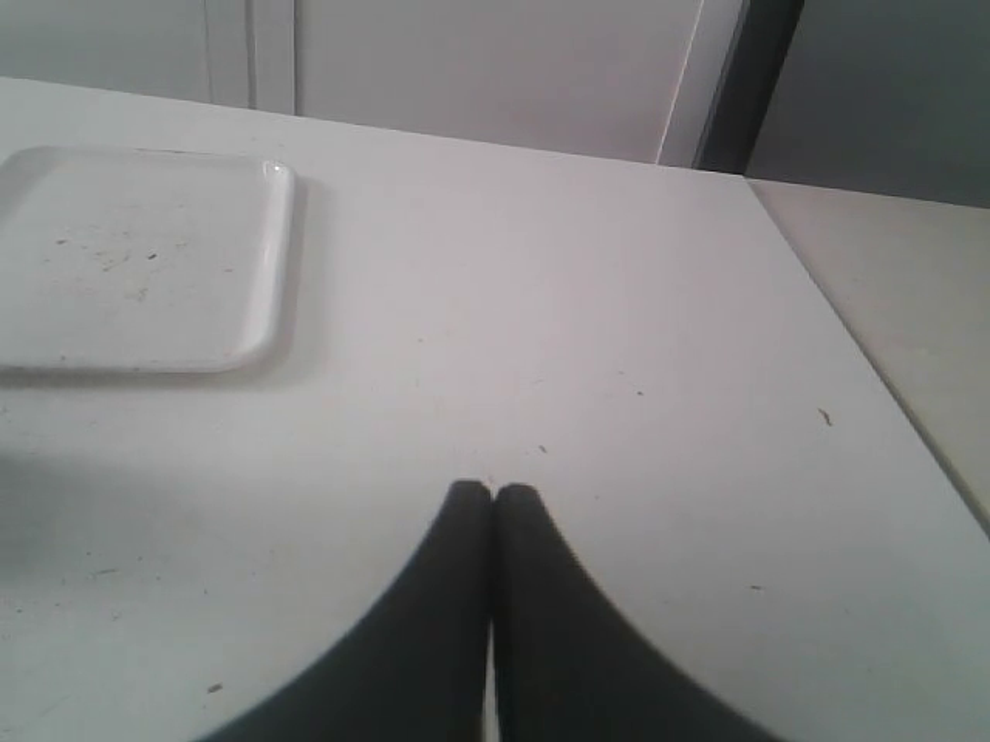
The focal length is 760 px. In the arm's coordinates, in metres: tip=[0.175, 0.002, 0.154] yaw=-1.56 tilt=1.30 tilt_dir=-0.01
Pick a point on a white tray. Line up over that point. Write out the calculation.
White tray: pixel (143, 255)
Where the gripper would land: below the picture
Offset right in the picture ≈ -0.199 m
Offset up in the picture ≈ 0.339 m
Picture right, in the arm's axes = (cos(yaw), sin(yaw)) = (cos(-1.56), sin(-1.56)) = (0.011, -1.000)
Picture up, in the arm's axes = (-sin(yaw), cos(yaw)) = (1.000, 0.011)
Move = offset right * picture right + offset up * picture up = -0.199 * (0.011, -1.000) + 0.339 * (1.000, 0.011) = (0.337, 0.203) m
Target = tip + move = (0.175, 0.002) + (0.337, 0.203) = (0.512, 0.205) m
Distance to move = sqrt(0.337^2 + 0.203^2) = 0.393 m
Already lined up (within 0.02 m)? 0.393 >= 0.02, so no
